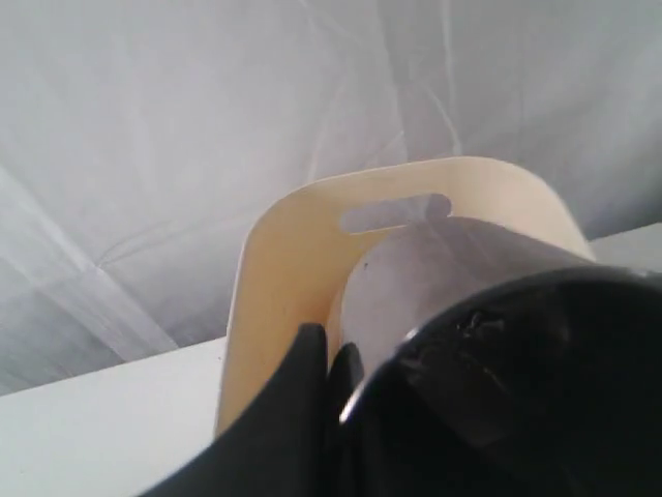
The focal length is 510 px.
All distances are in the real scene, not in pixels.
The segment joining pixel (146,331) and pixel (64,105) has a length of 25.5 centimetres.
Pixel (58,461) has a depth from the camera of 39.1 centimetres.
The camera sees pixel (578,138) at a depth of 41.9 centimetres.
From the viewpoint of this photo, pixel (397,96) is 37.0 centimetres away.
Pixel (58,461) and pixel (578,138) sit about 48.1 centimetres from each other.
